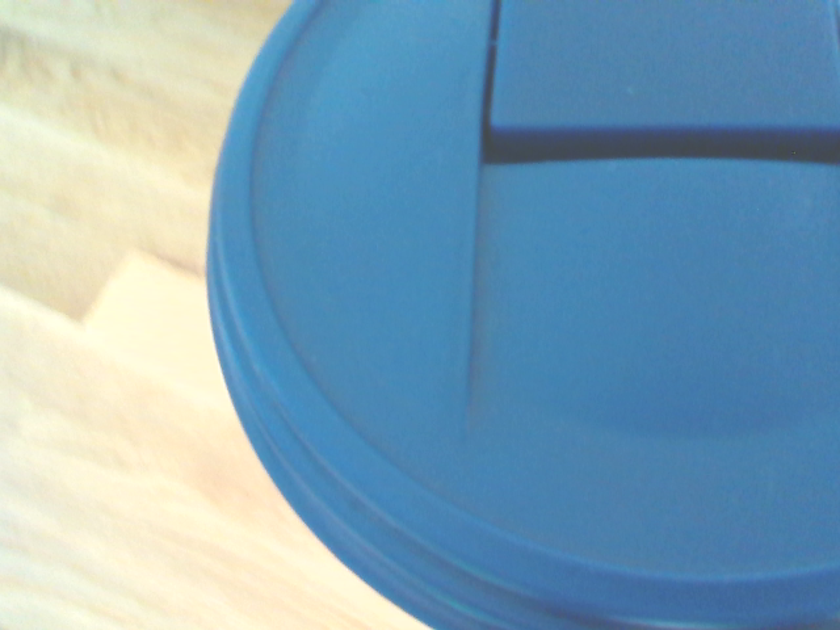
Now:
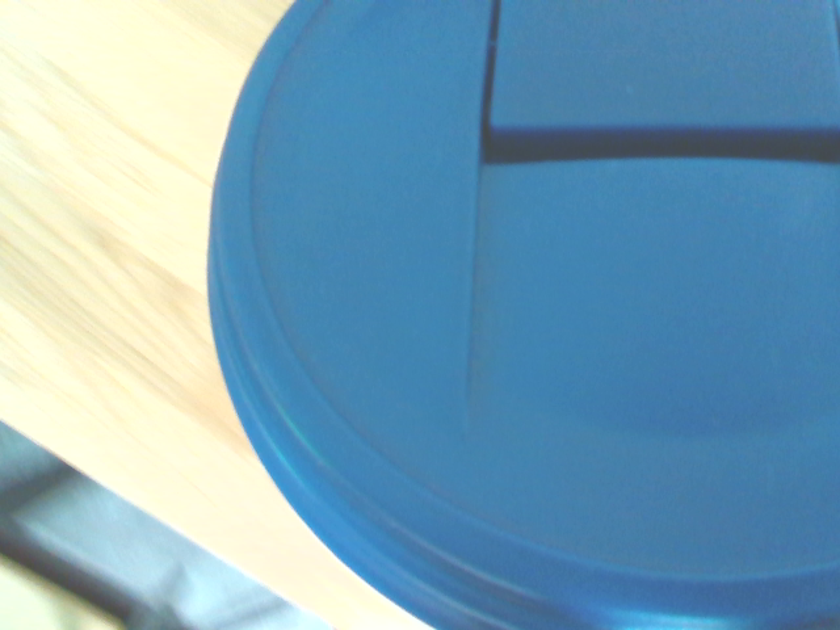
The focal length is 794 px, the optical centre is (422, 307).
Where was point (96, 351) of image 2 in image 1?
out of view
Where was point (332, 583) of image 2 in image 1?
out of view
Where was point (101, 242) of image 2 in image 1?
out of view
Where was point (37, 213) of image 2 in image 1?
out of view
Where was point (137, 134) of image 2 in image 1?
out of view
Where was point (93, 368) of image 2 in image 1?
out of view
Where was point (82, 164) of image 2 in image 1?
out of view
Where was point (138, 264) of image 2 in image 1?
out of view
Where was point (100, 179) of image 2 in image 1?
out of view
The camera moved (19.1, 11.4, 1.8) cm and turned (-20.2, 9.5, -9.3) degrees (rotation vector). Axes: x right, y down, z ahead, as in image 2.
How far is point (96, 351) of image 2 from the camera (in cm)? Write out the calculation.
Match in image 1: out of view, so can't triangulate
Depth ≈ 38.8 cm
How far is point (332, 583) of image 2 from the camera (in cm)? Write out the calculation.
Match in image 1: out of view, so can't triangulate
Depth ≈ 40.0 cm
